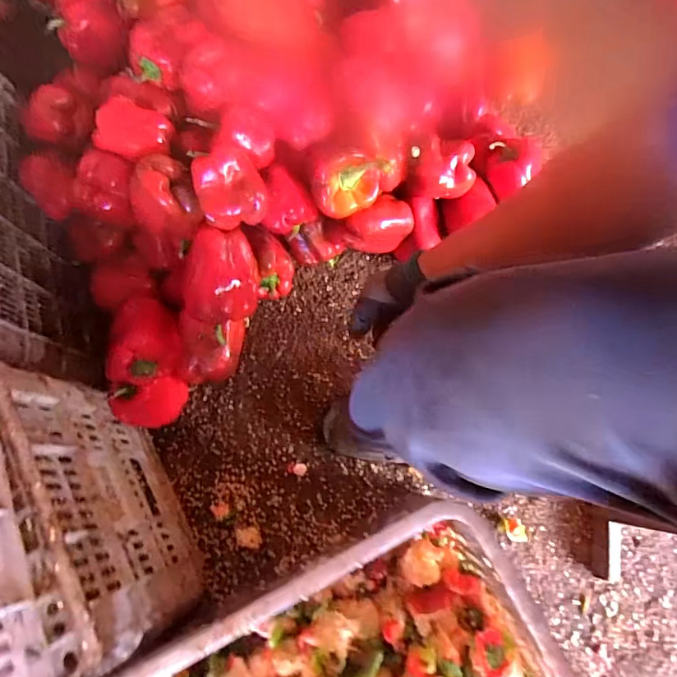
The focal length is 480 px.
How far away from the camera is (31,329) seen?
643mm

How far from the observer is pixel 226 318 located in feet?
2.167

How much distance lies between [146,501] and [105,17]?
0.708 meters

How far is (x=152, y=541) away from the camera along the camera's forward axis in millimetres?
628

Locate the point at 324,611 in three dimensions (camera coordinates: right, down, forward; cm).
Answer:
(-1.4, 28.9, 51.1)

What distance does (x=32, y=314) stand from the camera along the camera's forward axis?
2.166ft

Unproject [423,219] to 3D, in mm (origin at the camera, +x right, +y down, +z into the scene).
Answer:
(138, -192, 758)

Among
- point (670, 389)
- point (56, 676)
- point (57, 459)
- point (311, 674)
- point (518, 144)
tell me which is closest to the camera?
point (670, 389)

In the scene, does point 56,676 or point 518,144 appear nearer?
point 56,676

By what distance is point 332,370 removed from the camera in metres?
0.762

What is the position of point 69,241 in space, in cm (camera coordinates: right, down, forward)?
(-42.5, -15.4, 76.5)

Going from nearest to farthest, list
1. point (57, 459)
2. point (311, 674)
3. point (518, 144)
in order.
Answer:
point (311, 674) < point (57, 459) < point (518, 144)

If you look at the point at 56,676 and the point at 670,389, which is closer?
the point at 670,389

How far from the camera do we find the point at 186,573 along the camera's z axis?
2.160 feet

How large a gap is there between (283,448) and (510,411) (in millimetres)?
548

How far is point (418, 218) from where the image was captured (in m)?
0.764

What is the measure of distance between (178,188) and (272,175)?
0.417 feet

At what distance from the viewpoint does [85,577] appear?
477mm

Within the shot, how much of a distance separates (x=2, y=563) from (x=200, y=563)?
308 mm

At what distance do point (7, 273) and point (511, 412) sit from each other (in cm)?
66.5

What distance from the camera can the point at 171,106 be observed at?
2.124 ft

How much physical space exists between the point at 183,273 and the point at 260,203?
0.627ft
